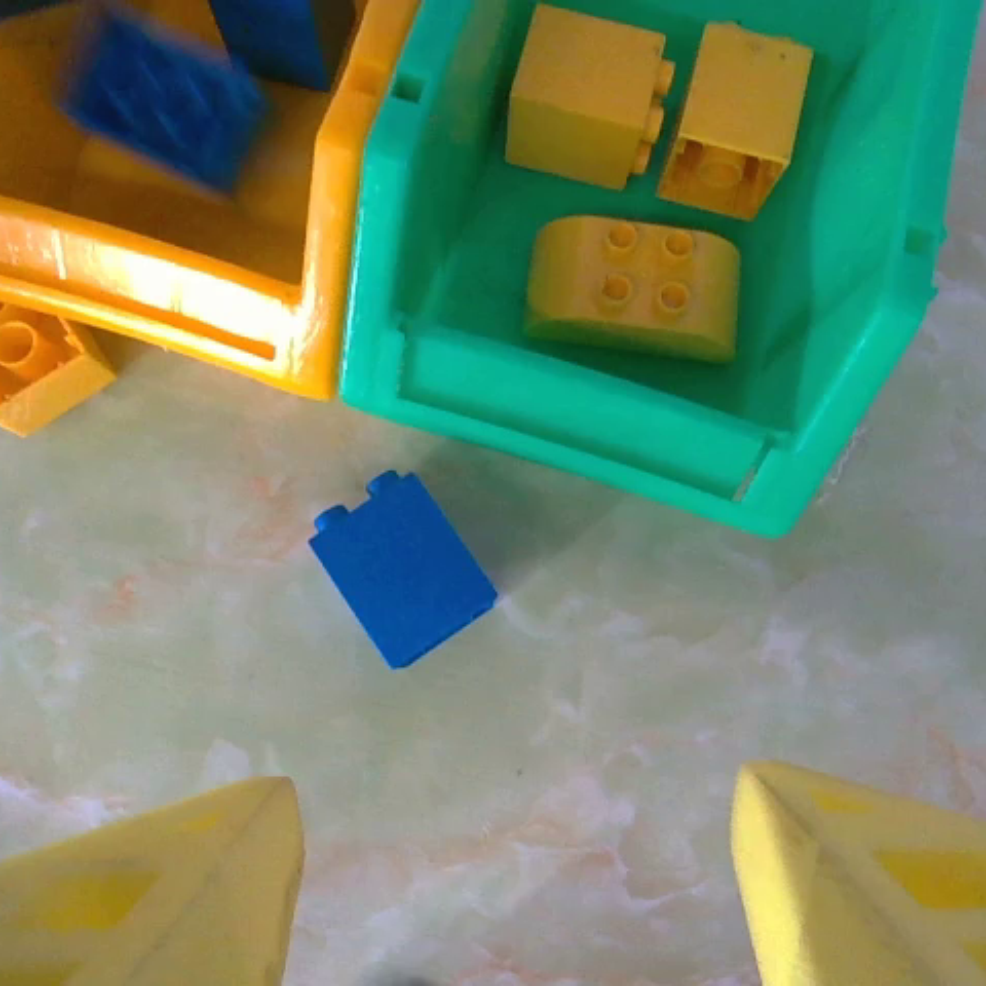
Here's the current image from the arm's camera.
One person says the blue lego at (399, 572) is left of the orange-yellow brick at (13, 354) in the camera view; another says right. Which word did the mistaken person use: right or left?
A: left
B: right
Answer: A
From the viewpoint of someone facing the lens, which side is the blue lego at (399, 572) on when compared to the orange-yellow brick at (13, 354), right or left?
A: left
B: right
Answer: A
